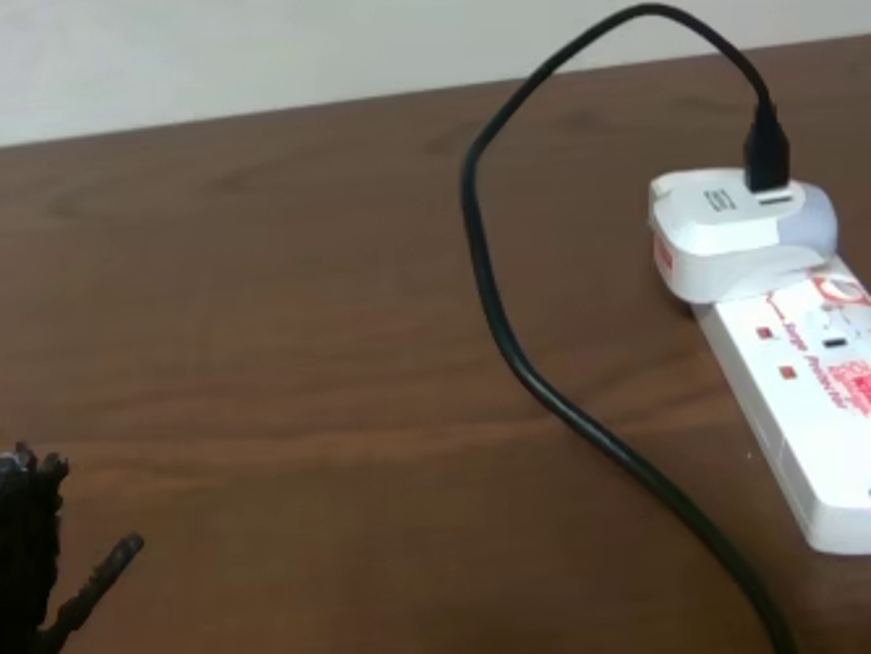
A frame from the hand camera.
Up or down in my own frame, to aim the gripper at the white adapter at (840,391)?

Down

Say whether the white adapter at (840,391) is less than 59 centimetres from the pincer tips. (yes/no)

Yes

